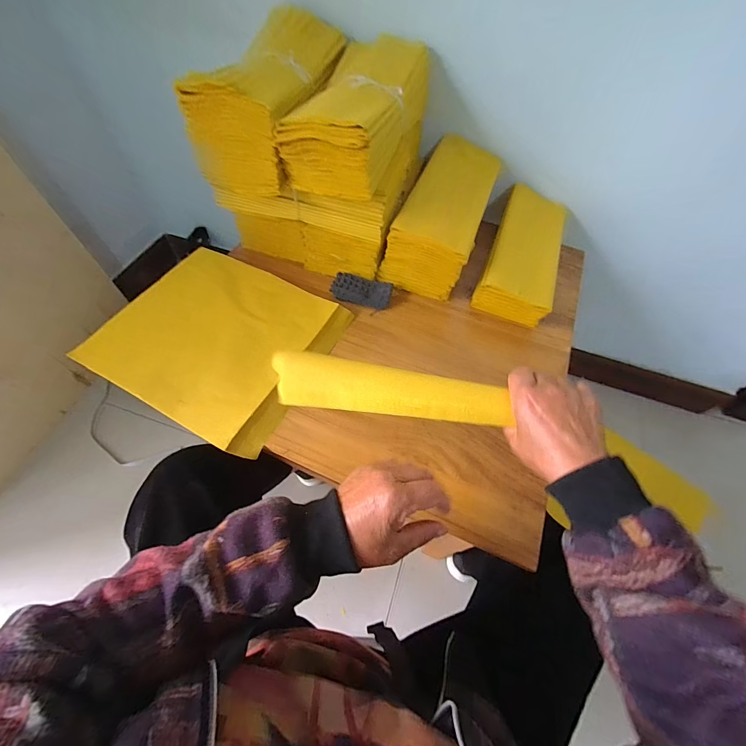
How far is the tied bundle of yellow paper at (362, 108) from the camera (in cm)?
56.6
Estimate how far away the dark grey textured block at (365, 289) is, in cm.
63.5
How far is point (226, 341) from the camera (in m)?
0.548
